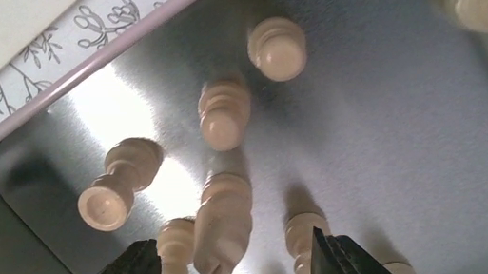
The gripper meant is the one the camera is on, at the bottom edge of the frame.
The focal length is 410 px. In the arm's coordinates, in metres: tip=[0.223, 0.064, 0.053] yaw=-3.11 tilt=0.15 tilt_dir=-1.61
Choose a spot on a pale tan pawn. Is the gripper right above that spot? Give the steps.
Pale tan pawn: pixel (134, 157)
Spot straight below the gripper: (244, 235)
Error right in the picture ~ -0.034 m
Error up in the picture ~ 0.012 m
Picture right, in the arm's axes = (cos(yaw), sin(yaw)) = (cos(-3.11), sin(-3.11)) = (-1.000, -0.032)
Picture up, in the arm's axes = (-sin(yaw), cos(yaw)) = (0.032, -1.000)
Move = error right * picture right + error up * picture up = -0.034 * (-1.000, -0.032) + 0.012 * (0.032, -1.000) = (0.034, -0.011) m
Target = tip + move = (0.223, 0.064) + (0.034, -0.011) = (0.257, 0.053) m
Distance to move = sqrt(0.034**2 + (-0.011)**2) = 0.036 m
Lined up (within 0.02 m)? 0.036 >= 0.02, so no
